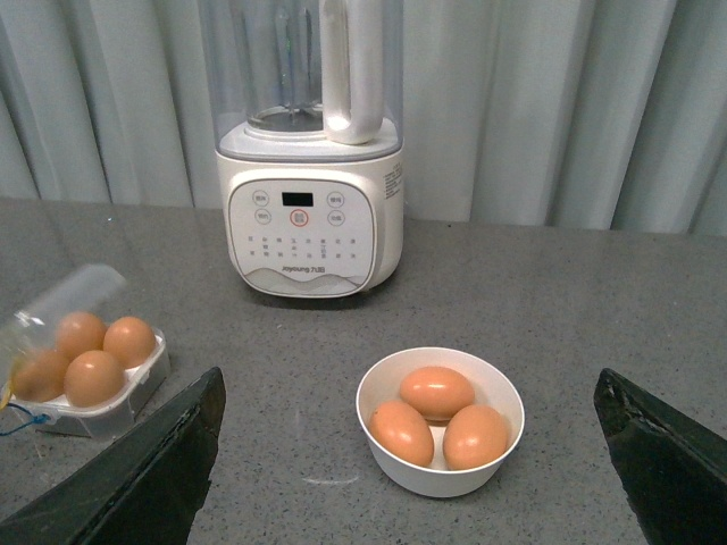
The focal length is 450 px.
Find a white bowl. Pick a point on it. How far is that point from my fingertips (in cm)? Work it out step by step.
Where the fingertips would meet: at (399, 380), depth ≈ 10.0 cm
White bowl: at (433, 481), depth ≈ 29.1 cm
Forward = object depth − fingertip depth = 29.1 − 10.0 = 19.1 cm
Right of the fingertips ≈ 3.7 cm
Down from the fingertips ≈ 10.9 cm
Distance = √(forward² + right² + down²) = √(19.1² + 3.7² + 10.9²) = 22.3 cm
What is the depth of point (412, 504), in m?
0.307
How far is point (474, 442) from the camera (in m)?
0.304
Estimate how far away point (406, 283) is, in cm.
56.1
